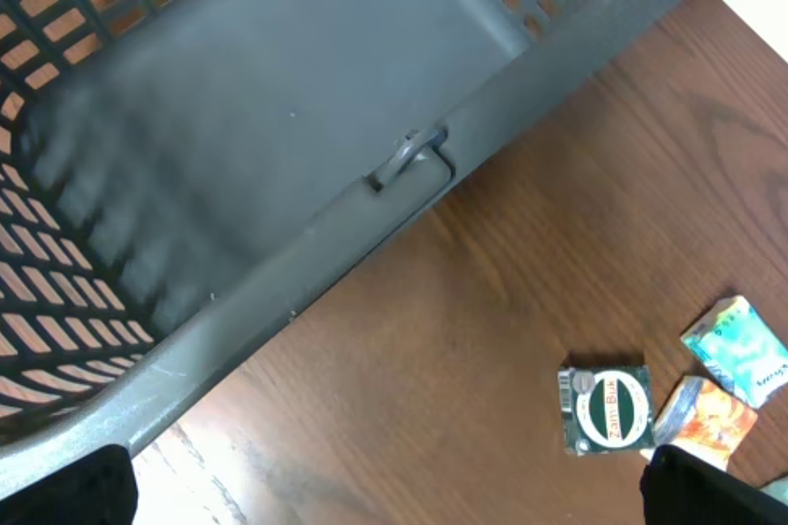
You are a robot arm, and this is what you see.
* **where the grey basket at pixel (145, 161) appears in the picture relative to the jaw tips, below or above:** Above.
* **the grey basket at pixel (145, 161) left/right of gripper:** Left.
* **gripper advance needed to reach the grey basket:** 29.8 centimeters.
